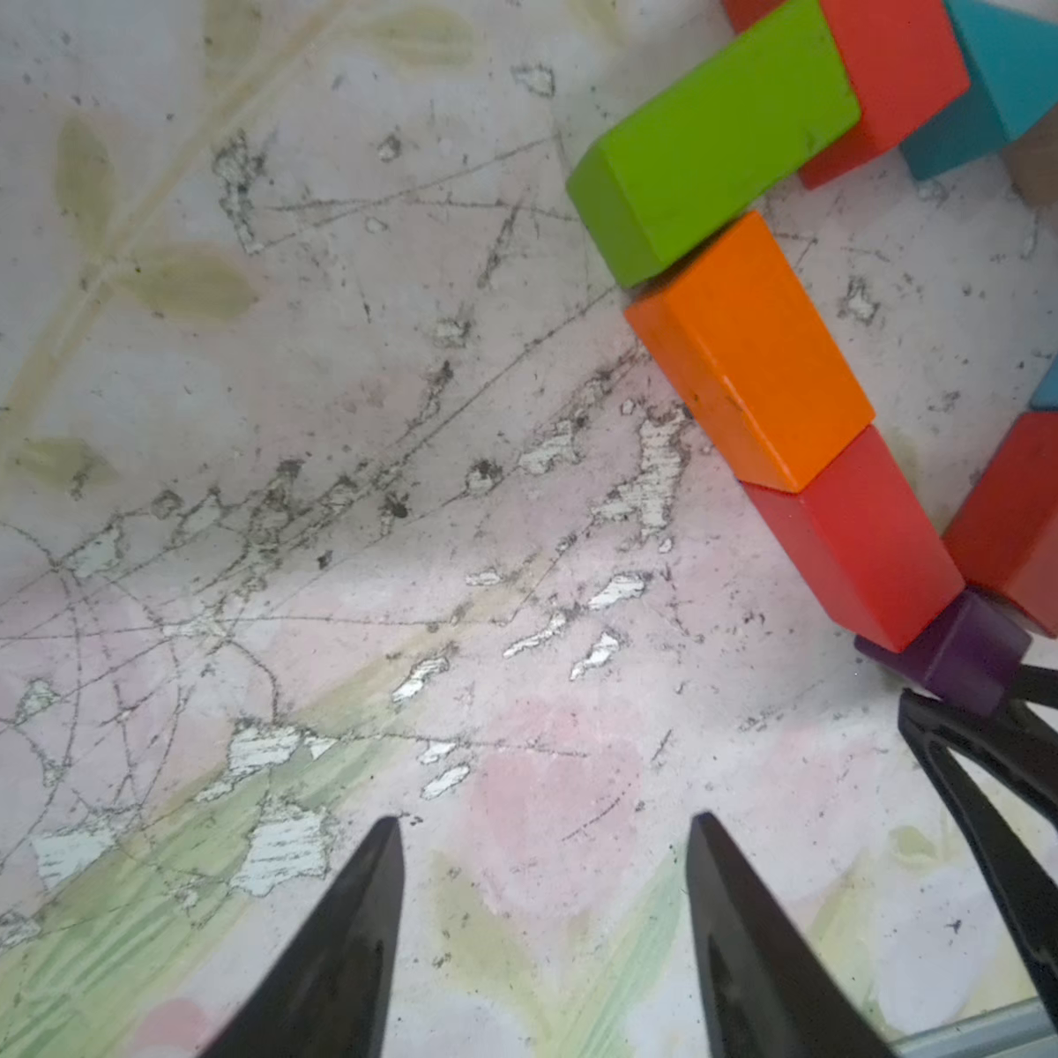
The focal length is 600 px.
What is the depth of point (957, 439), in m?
0.20
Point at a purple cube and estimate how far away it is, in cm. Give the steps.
Position in the image: (957, 653)
Edge pixels: (921, 687), (977, 592)
Size in pixels = √((977 - 921)² + (687 - 592)²) = 110 px
True size ≈ 3.1 cm
Distance from the camera = focal length × true size / size in pixels = 600 × 3.1 / 110 = 16.9 cm
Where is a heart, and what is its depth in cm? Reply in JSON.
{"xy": [750, 353], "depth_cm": 14.4}
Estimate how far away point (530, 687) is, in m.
0.18
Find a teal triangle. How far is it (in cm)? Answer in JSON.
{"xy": [1013, 74], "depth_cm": 14.6}
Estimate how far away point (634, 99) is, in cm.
15.7
